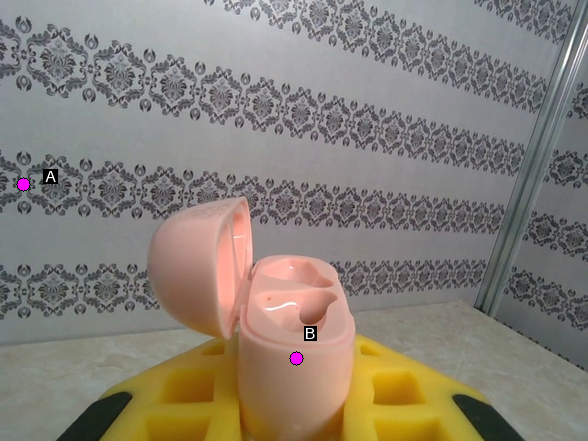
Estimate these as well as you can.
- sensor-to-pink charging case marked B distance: 55 mm
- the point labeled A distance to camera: 399 mm
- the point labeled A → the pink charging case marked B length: 459 mm
